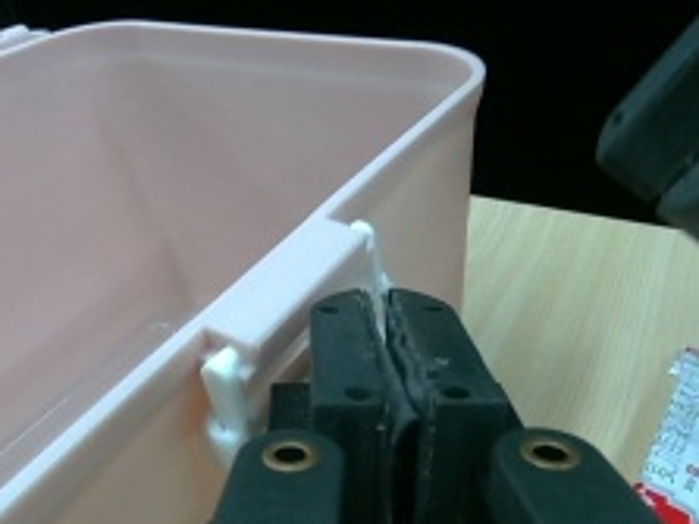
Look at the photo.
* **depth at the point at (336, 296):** 9.5 cm
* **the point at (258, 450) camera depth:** 6.5 cm
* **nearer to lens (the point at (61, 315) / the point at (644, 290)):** The point at (61, 315)
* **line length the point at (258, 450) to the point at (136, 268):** 23.9 cm
